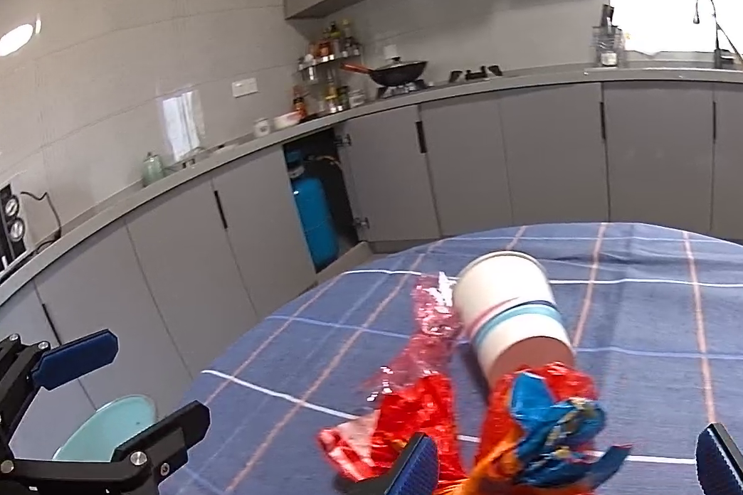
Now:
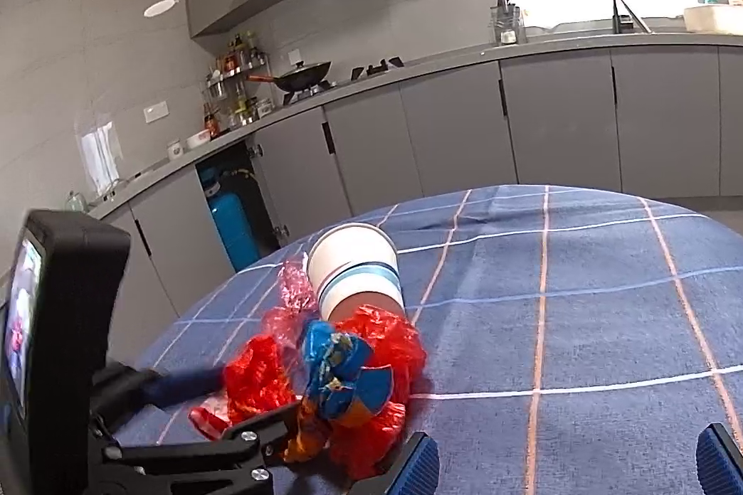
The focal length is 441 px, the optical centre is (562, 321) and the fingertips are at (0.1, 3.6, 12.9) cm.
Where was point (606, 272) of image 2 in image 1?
out of view
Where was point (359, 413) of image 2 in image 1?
[579, 485]
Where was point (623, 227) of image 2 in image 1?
out of view
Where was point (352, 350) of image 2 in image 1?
[594, 420]
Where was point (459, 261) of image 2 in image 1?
[607, 303]
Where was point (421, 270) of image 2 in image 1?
[565, 307]
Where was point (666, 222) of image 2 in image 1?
out of view
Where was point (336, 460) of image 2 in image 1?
out of view
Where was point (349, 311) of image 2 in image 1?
[531, 359]
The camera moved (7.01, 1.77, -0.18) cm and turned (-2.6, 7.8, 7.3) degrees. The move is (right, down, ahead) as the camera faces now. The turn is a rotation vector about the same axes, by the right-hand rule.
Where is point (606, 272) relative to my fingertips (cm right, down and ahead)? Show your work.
Match in image 1: out of view, so can't triangulate
Depth ≈ 30.6 cm
Right of the camera = (x - centre x) * depth / focal length = (606 - 562) * 30.6 / 441 = 3.1 cm
Down from the camera = (y - centre y) * depth / focal length = (272 - 321) * 30.6 / 441 = -3.4 cm
From the fingertips = (right, down, depth) - fingertips = (3.1, -3.4, 30.6) - (0.1, 3.6, 12.9) = (3.0, -7.0, 17.7) cm
Would the fingertips close on that exact spot? no
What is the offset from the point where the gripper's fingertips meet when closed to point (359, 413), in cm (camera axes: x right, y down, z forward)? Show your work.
Match in image 1: (579, 485)
Lens distortion: too large to triangulate
Depth ≈ 16.2 cm
Right of the camera ≈ -8.2 cm
Down from the camera ≈ 3.7 cm
From the fingertips = (right, down, depth) - fingertips = (-8.2, 3.7, 16.2) - (0.1, 3.6, 12.9) = (-8.3, 0.1, 3.3) cm
Would the fingertips close on that exact spot? no
